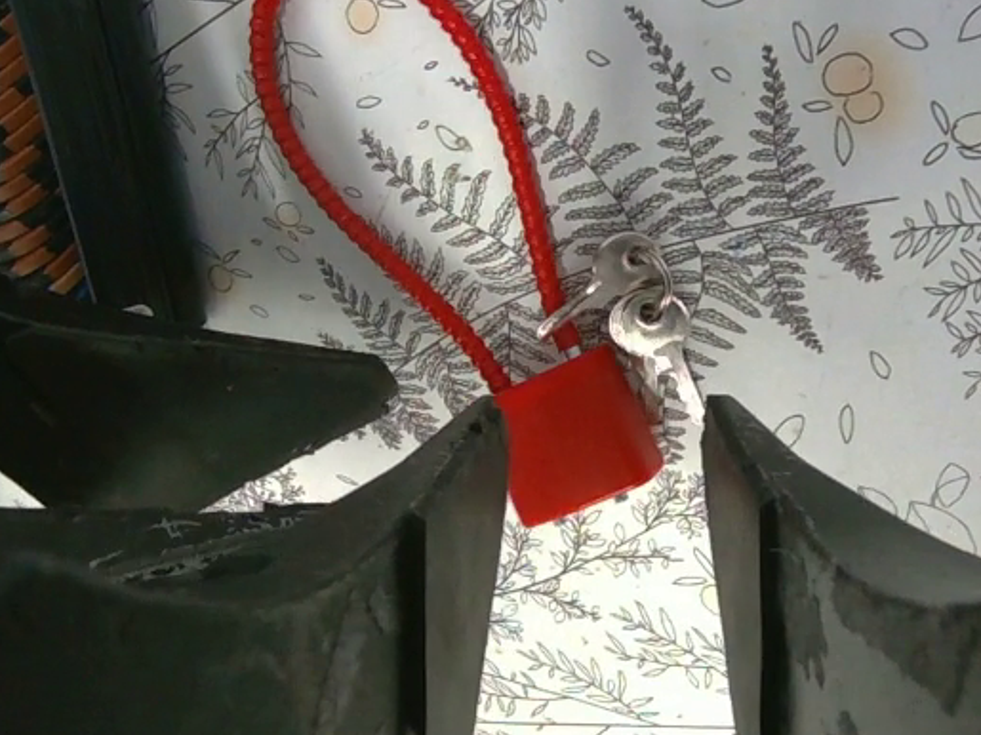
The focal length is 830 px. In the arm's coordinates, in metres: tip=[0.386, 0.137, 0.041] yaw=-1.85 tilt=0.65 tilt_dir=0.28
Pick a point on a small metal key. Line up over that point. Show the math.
Small metal key: pixel (648, 315)
Where the gripper would land: (664, 348)
Gap right in the image ≈ -0.004 m
Gap up in the image ≈ 0.007 m
Image right, in the arm's axes = (cos(yaw), sin(yaw)) = (cos(-1.85), sin(-1.85)) = (-0.276, -0.961)
Image up, in the arm's axes = (-sin(yaw), cos(yaw)) = (0.961, -0.276)
Move = gap right × image right + gap up × image up = -0.004 × (-0.276, -0.961) + 0.007 × (0.961, -0.276) = (0.008, 0.002) m
Target = tip + move = (0.386, 0.137) + (0.008, 0.002) = (0.394, 0.139) m
Length of the move = √(0.008² + 0.002²) = 0.008 m
Already lined up (within 0.02 m)? 0.008 < 0.02, so yes
